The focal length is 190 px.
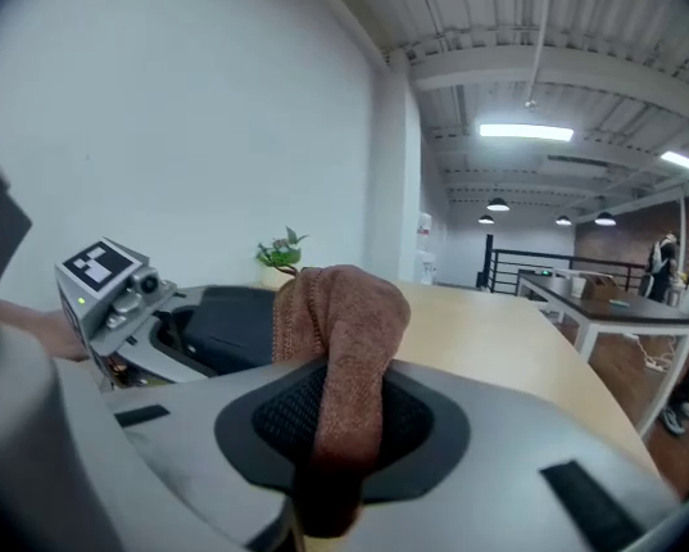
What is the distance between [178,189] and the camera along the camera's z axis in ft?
1.534

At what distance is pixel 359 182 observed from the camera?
4.265ft

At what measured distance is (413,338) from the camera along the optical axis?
1.270 ft

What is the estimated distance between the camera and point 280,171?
2.518ft

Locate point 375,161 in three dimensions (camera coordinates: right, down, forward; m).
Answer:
(0.258, -0.964, 1.443)

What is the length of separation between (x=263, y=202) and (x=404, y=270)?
127.0cm

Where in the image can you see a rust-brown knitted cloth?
(348, 315)

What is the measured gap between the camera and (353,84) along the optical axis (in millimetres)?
1018

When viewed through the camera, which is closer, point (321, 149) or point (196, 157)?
point (196, 157)

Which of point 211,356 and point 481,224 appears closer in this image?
point 211,356

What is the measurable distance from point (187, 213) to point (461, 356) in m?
0.828

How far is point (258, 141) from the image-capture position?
64.5 cm

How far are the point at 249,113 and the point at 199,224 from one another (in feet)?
1.588

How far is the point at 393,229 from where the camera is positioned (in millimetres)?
1472

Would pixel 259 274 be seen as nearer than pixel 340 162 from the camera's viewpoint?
Yes

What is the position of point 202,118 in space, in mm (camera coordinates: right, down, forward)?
(-494, -519, 443)

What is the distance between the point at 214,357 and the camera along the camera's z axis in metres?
0.131

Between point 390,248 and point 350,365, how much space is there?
4.879ft
